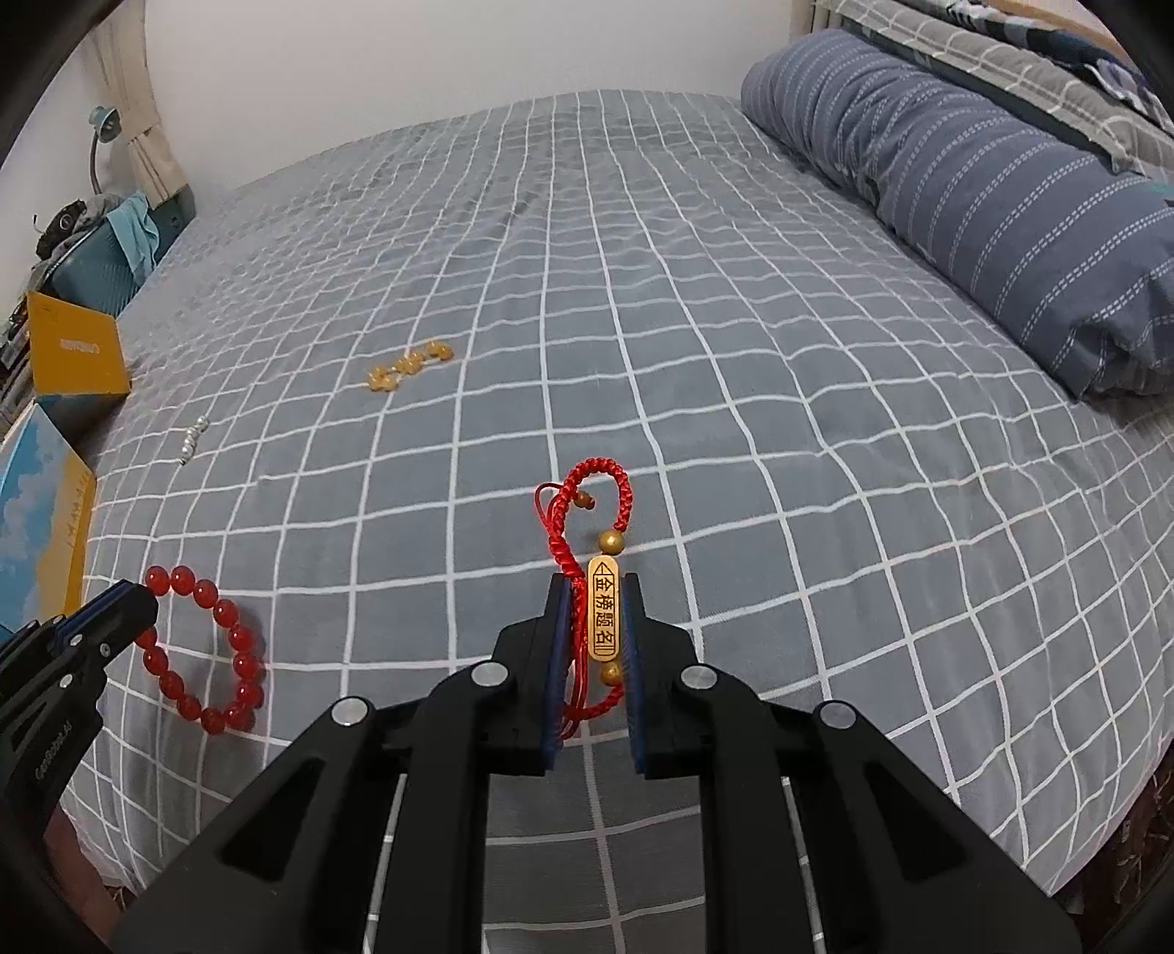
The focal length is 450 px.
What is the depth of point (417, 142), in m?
0.698
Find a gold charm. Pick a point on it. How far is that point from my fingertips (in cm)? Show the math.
Where the fingertips would meet: pixel (603, 602), depth ≈ 12.9 cm
Gold charm: pixel (601, 571), depth ≈ 12.2 cm
Forward = object depth - fingertip depth = 12.2 - 12.9 = -0.7 cm
Right of the fingertips ≈ -0.1 cm
Down from the fingertips ≈ -1.1 cm
Straight-line distance = sqrt(forward^2 + right^2 + down^2) = sqrt((-0.7)^2 + (-0.1)^2 + (-1.1)^2) = 1.3 cm
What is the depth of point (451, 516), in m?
0.200
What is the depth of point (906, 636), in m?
0.156
